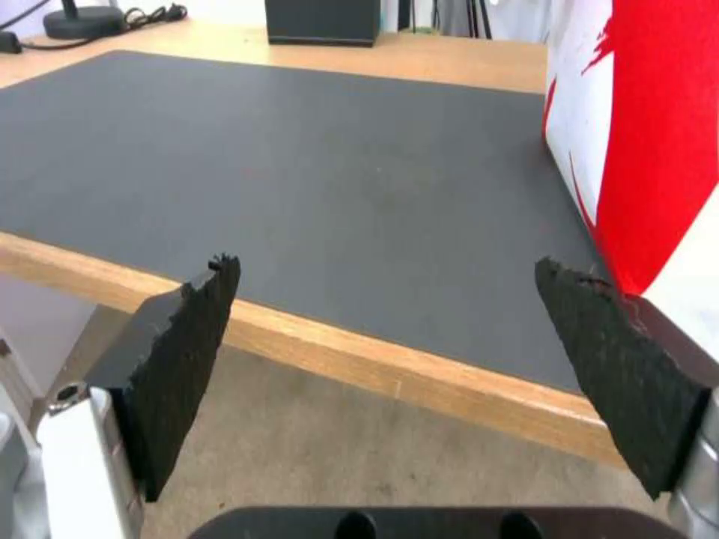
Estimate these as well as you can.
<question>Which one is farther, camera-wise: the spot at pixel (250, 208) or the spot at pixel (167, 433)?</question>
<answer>The spot at pixel (250, 208)</answer>
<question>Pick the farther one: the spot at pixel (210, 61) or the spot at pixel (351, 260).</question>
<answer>The spot at pixel (210, 61)</answer>
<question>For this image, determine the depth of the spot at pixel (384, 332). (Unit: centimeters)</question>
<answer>23.3 centimetres</answer>
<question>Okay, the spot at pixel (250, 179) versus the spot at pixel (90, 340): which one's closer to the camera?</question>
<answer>The spot at pixel (250, 179)</answer>
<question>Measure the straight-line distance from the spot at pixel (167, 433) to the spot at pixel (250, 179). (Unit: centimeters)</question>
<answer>27.8 centimetres</answer>
